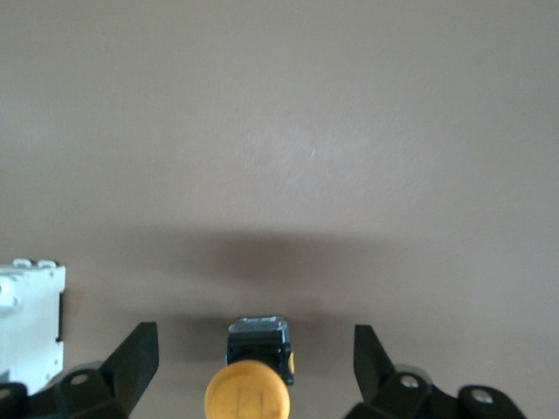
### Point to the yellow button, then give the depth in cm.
251,384, 15.0 cm

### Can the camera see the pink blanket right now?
No.

